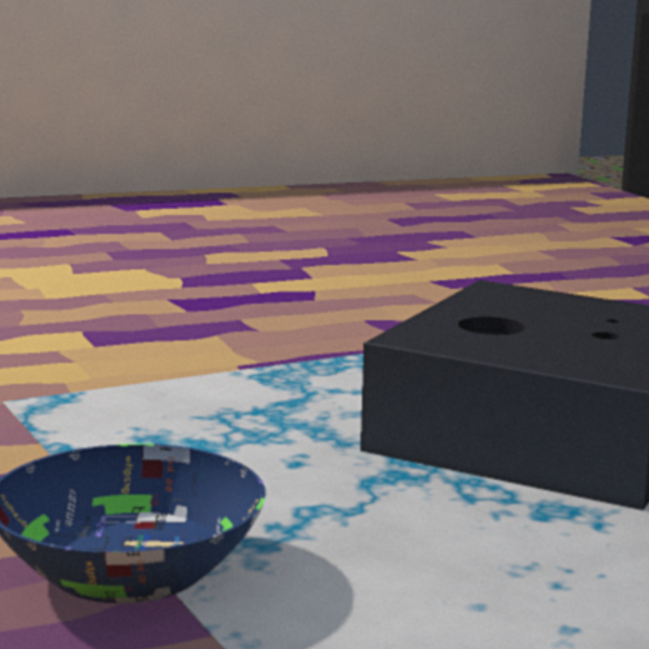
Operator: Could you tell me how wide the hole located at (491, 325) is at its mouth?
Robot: 3.3 cm
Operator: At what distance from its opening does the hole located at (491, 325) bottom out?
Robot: 0.8 cm
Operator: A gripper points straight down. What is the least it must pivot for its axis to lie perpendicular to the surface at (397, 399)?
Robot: 90 degrees
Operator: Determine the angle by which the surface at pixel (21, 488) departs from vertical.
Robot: 28 degrees
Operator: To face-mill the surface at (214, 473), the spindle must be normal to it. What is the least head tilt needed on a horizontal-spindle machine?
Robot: 28 degrees
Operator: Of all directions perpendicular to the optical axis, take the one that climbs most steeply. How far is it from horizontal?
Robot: 74 degrees
